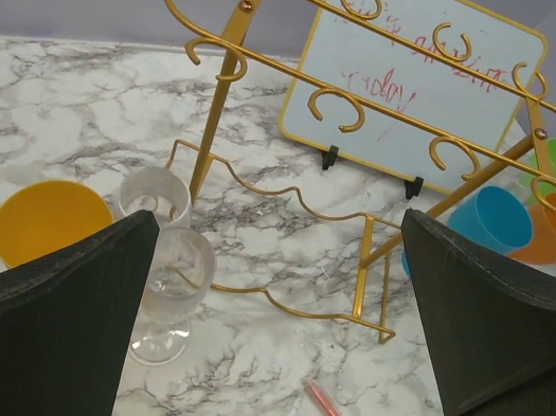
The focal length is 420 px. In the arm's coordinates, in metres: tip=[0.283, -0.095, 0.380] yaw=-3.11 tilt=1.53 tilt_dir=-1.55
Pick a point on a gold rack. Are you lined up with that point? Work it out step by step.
Gold rack: at (232, 39)
Where the gripper would land if lowered vertically: (171, 390)
Offset right in the image ~ -0.025 m, ignoring height (the point only appears right of the landing spot because of the viewpoint)
Offset up in the image ~ 0.136 m
Image right, in the arm's axes = (cos(yaw), sin(yaw)) = (cos(-3.11), sin(-3.11)) = (-1.000, -0.032)
Image up, in the arm's axes = (-sin(yaw), cos(yaw)) = (0.032, -1.000)
Move = offset right * image right + offset up * image up = -0.025 * (-1.000, -0.032) + 0.136 * (0.032, -1.000) = (0.029, -0.135) m
Goal = tip + move = (0.283, -0.095) + (0.029, -0.135) = (0.312, -0.230) m
Length of the move = sqrt(0.029**2 + (-0.135)**2) = 0.138 m
Lined up (within 0.02 m)? 0.138 >= 0.02, so no
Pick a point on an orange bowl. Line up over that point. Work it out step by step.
Orange bowl: at (48, 215)
Where the gripper would land if lowered vertically: (171, 390)
Offset right in the image ~ -0.135 m
Offset up in the image ~ 0.102 m
Image right, in the arm's axes = (cos(yaw), sin(yaw)) = (cos(-3.11), sin(-3.11)) = (-1.000, -0.032)
Image up, in the arm's axes = (-sin(yaw), cos(yaw)) = (0.032, -1.000)
Move = offset right * image right + offset up * image up = -0.135 * (-1.000, -0.032) + 0.102 * (0.032, -1.000) = (0.138, -0.098) m
Goal = tip + move = (0.283, -0.095) + (0.138, -0.098) = (0.421, -0.193) m
Length of the move = sqrt(0.138**2 + (-0.098)**2) = 0.169 m
Already lined up (within 0.02 m)? 0.169 >= 0.02, so no
